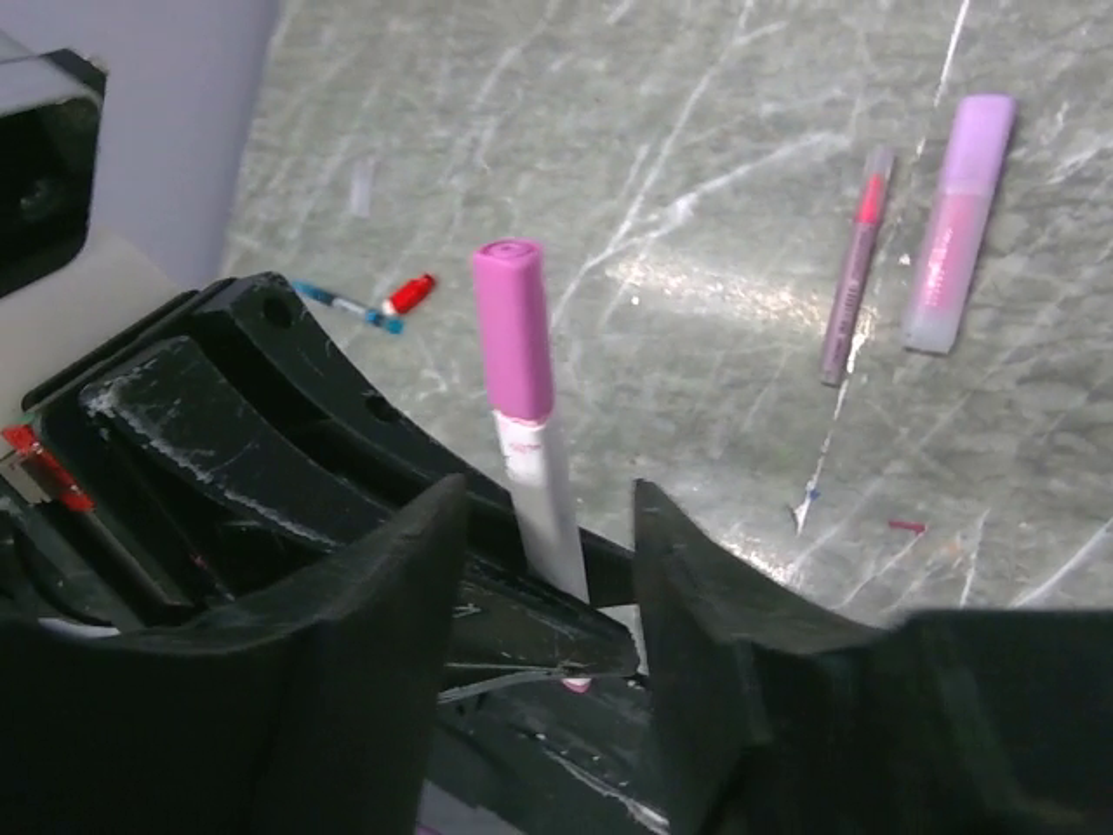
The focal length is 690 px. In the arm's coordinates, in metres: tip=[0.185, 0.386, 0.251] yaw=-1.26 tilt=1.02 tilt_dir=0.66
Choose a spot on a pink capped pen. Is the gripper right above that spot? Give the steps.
Pink capped pen: at (957, 228)
Going straight down, the gripper lands at: (544, 498)
Gap right in the picture ≈ 0.083 m
Gap up in the picture ≈ 0.113 m
Picture right, in the arm's axes = (cos(yaw), sin(yaw)) = (cos(-1.26), sin(-1.26)) = (0.306, -0.952)
Picture up, in the arm's axes = (-sin(yaw), cos(yaw)) = (0.952, 0.306)
Move = gap right × picture right + gap up × picture up = 0.083 × (0.306, -0.952) + 0.113 × (0.952, 0.306) = (0.133, -0.044) m
Target = tip + move = (0.185, 0.386) + (0.133, -0.044) = (0.318, 0.342) m
Distance to move = √(0.133² + (-0.044)²) = 0.140 m
Lined up (within 0.02 m)? 0.140 ≥ 0.02, so no
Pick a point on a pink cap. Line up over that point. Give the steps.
Pink cap: at (513, 333)
Going straight down, the gripper lands at: (544, 498)
Gap right in the picture ≈ 0.012 m (measured parallel to the ground, though from here the point appears left of the landing spot)
Gap up in the picture ≈ 0.031 m
Picture right, in the arm's axes = (cos(yaw), sin(yaw)) = (cos(-1.26), sin(-1.26)) = (0.306, -0.952)
Picture up, in the arm's axes = (-sin(yaw), cos(yaw)) = (0.952, 0.306)
Move = gap right × picture right + gap up × picture up = 0.012 × (0.306, -0.952) + 0.031 × (0.952, 0.306) = (0.033, -0.002) m
Target = tip + move = (0.185, 0.386) + (0.033, -0.002) = (0.218, 0.384) m
Distance to move = √(0.033² + (-0.002)²) = 0.033 m
Lined up before the move (within 0.02 m)? 0.033 ≥ 0.02, so no
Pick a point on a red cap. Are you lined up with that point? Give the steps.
Red cap: at (413, 293)
Going straight down, the gripper lands at: (544, 498)
Gap right in the picture ≈ -0.241 m
Gap up in the picture ≈ 0.116 m
Picture right, in the arm's axes = (cos(yaw), sin(yaw)) = (cos(-1.26), sin(-1.26)) = (0.306, -0.952)
Picture up, in the arm's axes = (-sin(yaw), cos(yaw)) = (0.952, 0.306)
Move = gap right × picture right + gap up × picture up = -0.241 × (0.306, -0.952) + 0.116 × (0.952, 0.306) = (0.037, 0.265) m
Target = tip + move = (0.185, 0.386) + (0.037, 0.265) = (0.222, 0.651) m
Distance to move = √(0.037² + 0.265²) = 0.268 m
Lined up (within 0.02 m)? 0.268 ≥ 0.02, so no
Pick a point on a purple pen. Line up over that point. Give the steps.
Purple pen: at (853, 261)
Going straight down, the gripper lands at: (544, 498)
Gap right in the picture ≈ 0.037 m
Gap up in the picture ≈ 0.105 m
Picture right, in the arm's axes = (cos(yaw), sin(yaw)) = (cos(-1.26), sin(-1.26)) = (0.306, -0.952)
Picture up, in the arm's axes = (-sin(yaw), cos(yaw)) = (0.952, 0.306)
Move = gap right × picture right + gap up × picture up = 0.037 × (0.306, -0.952) + 0.105 × (0.952, 0.306) = (0.111, -0.003) m
Target = tip + move = (0.185, 0.386) + (0.111, -0.003) = (0.296, 0.383) m
Distance to move = √(0.111² + (-0.003)²) = 0.111 m
Lined up before the move (within 0.02 m)? 0.111 ≥ 0.02, so no
